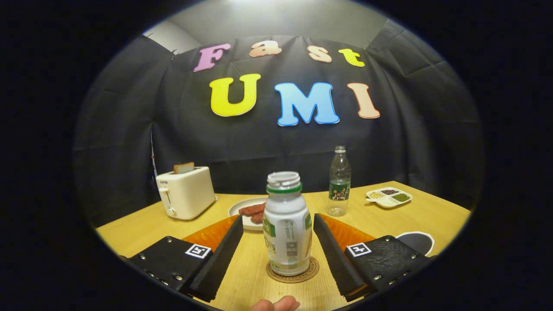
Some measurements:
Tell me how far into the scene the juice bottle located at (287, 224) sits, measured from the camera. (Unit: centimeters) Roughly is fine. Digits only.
11
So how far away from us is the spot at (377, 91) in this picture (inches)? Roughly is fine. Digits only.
24
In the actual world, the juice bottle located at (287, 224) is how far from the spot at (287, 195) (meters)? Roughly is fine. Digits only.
0.03
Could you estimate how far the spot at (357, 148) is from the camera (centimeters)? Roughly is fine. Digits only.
64
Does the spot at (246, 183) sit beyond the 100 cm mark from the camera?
no
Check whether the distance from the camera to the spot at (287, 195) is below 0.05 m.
no
